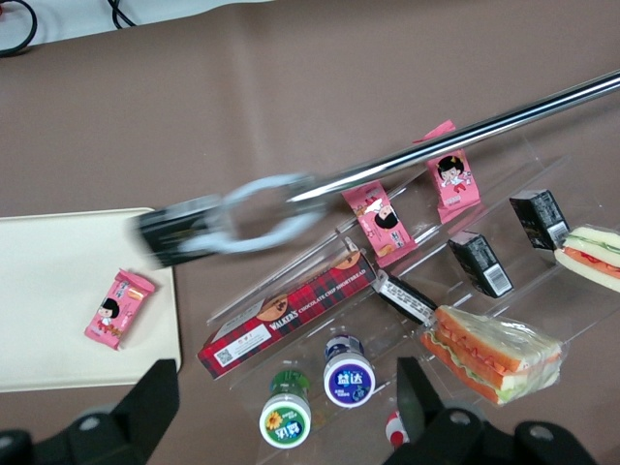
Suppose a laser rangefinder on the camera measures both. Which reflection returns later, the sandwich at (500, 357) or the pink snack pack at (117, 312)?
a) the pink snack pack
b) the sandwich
a

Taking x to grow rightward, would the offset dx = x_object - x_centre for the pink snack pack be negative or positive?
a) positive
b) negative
b

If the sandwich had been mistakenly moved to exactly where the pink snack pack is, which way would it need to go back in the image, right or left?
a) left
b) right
b

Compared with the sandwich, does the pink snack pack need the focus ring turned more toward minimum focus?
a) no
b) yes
a

